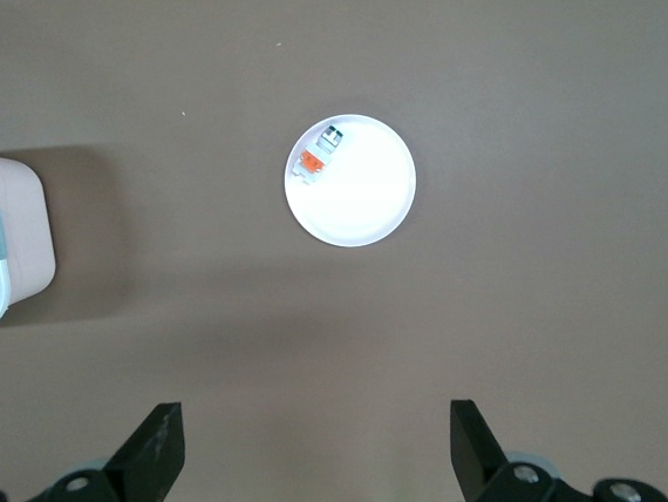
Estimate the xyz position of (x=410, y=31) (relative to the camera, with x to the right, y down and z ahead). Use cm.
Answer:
(10.7, -30.8, 62.4)

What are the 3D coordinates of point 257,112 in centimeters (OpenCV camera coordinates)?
(-10.9, -19.8, 64.7)

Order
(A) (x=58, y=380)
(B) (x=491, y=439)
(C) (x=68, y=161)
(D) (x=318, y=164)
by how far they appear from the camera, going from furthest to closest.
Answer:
(A) (x=58, y=380), (C) (x=68, y=161), (D) (x=318, y=164), (B) (x=491, y=439)

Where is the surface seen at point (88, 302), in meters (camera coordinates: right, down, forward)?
(-0.370, 0.077, 0.692)

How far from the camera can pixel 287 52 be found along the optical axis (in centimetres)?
63.5

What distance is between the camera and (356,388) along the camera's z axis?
27.28 inches

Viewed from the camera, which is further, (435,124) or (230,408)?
(230,408)

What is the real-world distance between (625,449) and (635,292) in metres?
0.249

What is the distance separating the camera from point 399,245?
66.3 centimetres

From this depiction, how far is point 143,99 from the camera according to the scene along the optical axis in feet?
2.135

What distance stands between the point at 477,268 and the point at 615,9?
40.7cm

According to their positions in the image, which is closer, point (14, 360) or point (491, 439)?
point (491, 439)

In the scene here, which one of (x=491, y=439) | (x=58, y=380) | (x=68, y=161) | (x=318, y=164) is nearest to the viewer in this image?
(x=491, y=439)

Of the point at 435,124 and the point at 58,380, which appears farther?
the point at 58,380

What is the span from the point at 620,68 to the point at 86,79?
75.9 cm

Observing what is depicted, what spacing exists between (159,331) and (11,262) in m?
0.215

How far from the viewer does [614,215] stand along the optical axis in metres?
0.644

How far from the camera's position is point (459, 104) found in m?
0.634

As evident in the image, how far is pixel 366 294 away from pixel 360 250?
2.64 inches

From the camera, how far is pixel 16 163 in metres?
0.636

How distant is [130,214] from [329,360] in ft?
1.204

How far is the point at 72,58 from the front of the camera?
0.648 metres

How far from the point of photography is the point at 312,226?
2.148 feet
